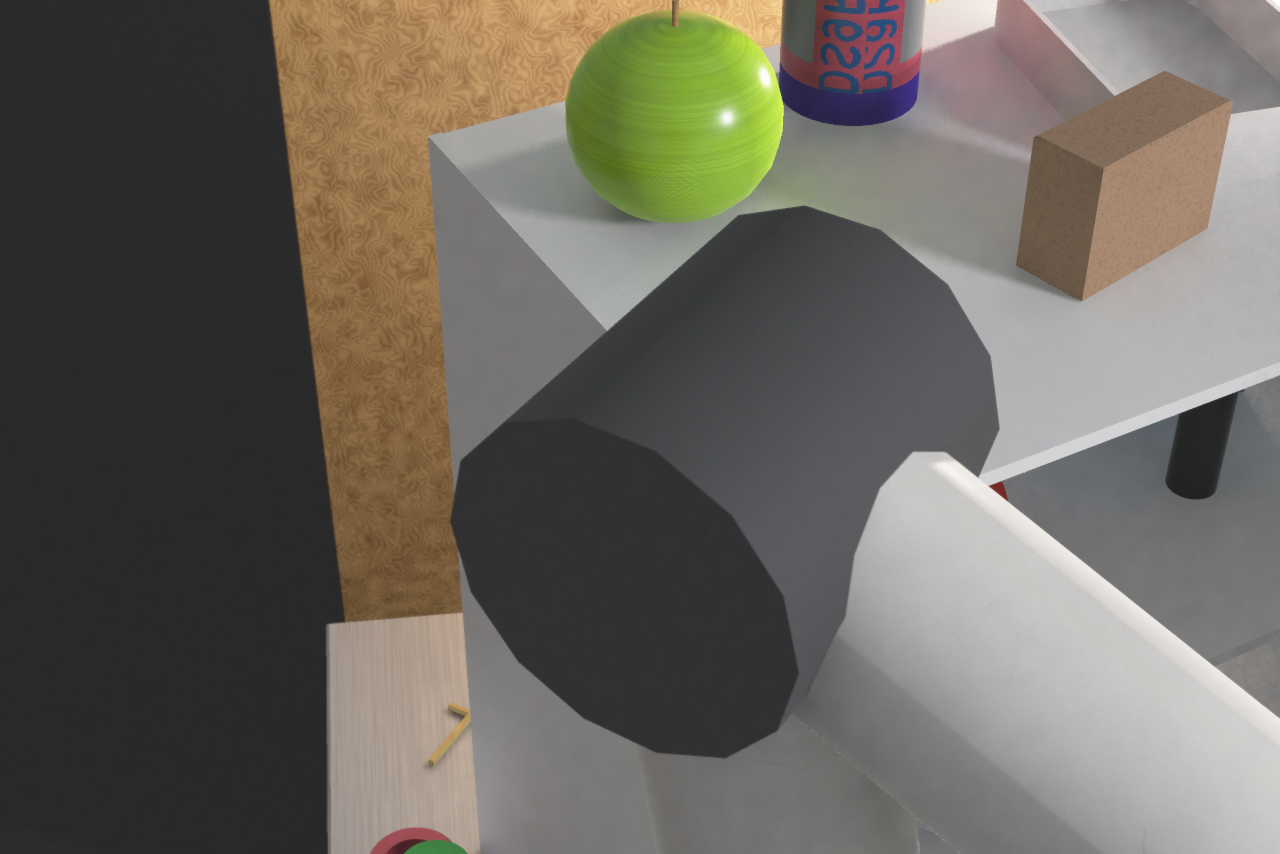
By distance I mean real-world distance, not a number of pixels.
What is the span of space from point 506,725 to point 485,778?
0.247 ft

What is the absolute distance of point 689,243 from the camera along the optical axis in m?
0.769

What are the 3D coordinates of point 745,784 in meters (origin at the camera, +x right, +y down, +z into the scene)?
(0.029, 0.097, 0.550)

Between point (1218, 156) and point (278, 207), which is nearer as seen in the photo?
point (1218, 156)

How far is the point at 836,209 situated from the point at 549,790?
0.328 metres

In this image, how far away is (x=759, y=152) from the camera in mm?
747

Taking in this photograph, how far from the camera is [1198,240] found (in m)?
0.771

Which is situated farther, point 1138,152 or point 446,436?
point 446,436

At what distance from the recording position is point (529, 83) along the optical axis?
137.0 centimetres

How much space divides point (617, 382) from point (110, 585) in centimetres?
189.2

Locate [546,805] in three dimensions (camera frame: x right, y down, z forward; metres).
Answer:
(-0.045, 0.180, 0.968)

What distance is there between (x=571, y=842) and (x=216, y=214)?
6.806 feet

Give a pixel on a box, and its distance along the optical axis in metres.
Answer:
[1122, 184], 0.717 metres

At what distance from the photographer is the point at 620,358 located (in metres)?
0.502

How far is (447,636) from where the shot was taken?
1.234 meters

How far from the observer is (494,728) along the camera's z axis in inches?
39.69

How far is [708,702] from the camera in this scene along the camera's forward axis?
19.97 inches

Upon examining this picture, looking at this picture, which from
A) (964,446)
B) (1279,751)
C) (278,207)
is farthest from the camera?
(278,207)
